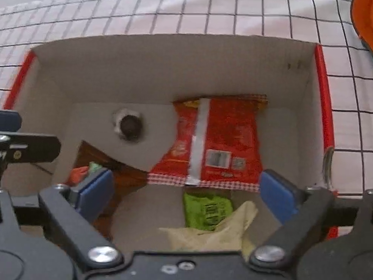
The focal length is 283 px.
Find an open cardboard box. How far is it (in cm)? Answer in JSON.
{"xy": [156, 61], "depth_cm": 25.6}
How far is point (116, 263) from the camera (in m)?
0.053
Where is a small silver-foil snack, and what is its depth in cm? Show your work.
Position in the image: (128, 125)
Edge pixels: (129, 109), (129, 142)
Span in pixels = 142 - 109 = 33 px
True span: about 3.7 cm
Distance from the camera = focal length * true span / span in pixels = 283 * 3.7 / 33 = 31.7 cm
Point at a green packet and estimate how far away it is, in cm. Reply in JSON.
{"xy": [207, 210], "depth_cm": 23.5}
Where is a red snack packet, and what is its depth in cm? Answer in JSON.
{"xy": [216, 138], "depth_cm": 24.5}
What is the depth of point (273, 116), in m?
0.287
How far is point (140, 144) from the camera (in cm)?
29.9
